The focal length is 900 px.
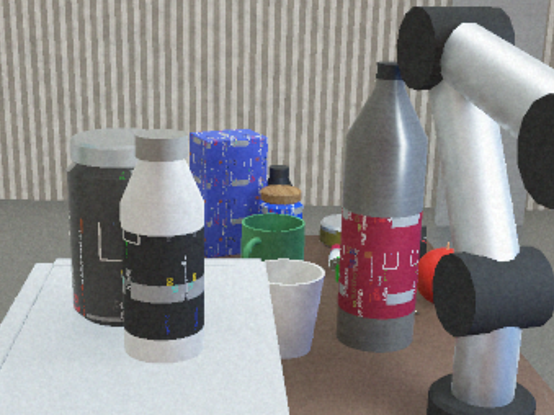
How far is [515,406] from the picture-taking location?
804 mm

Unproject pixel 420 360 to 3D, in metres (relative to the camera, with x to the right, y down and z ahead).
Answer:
(0.157, 0.166, 0.974)

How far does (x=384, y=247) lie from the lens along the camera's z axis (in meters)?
0.958

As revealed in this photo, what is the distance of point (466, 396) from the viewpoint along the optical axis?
31.71 inches

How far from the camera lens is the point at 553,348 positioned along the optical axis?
2572 mm

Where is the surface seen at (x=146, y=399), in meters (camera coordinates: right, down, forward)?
(-0.071, 0.104, 0.486)

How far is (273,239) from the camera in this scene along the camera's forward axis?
115.3 cm

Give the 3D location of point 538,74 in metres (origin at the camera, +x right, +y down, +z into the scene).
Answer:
(0.191, -0.097, 0.662)

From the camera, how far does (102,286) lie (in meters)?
0.568

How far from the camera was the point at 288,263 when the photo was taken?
3.322 ft

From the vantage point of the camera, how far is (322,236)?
135.2 cm

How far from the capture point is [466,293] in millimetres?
765
